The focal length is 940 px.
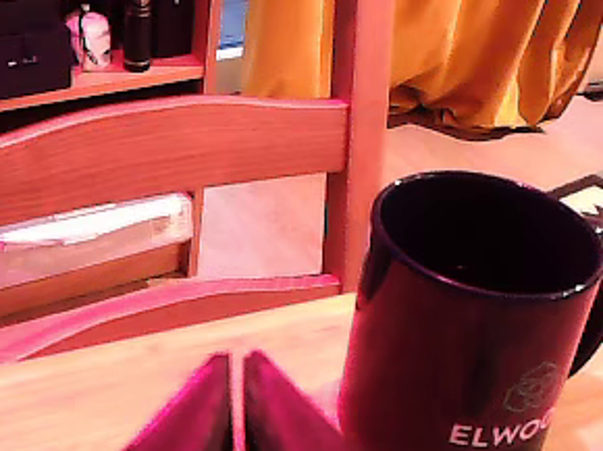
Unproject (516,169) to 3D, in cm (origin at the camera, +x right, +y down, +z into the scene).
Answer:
(47.6, -12.7, 216.0)

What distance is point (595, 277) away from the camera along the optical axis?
0.332 m

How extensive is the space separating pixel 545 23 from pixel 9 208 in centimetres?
183.8

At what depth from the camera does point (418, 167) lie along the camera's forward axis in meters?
2.116

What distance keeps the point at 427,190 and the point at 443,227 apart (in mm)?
19

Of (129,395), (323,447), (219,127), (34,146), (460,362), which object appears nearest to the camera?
(323,447)

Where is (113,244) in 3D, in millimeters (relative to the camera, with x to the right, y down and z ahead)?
(-299, 31, 1473)

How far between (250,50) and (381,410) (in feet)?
4.787

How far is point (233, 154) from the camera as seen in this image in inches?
23.52

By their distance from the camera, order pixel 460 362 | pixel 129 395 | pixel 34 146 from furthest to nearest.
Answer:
1. pixel 34 146
2. pixel 129 395
3. pixel 460 362

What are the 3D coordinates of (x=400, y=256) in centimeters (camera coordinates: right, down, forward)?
(3.3, 1.1, 32.8)

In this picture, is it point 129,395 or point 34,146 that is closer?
point 129,395

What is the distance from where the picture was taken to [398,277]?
33.0 centimetres

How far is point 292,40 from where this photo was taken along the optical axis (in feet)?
5.623

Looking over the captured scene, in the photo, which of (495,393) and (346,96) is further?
(346,96)

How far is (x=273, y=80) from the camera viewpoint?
5.756 feet

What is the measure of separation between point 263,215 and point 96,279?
1.408 feet

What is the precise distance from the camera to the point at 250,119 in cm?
59.2

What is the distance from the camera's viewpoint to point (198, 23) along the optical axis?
1382 mm

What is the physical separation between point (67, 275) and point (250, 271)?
1.139 ft

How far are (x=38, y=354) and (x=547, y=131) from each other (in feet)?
6.450

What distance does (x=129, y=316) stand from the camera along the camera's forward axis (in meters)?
0.596

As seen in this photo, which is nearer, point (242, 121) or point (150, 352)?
point (150, 352)
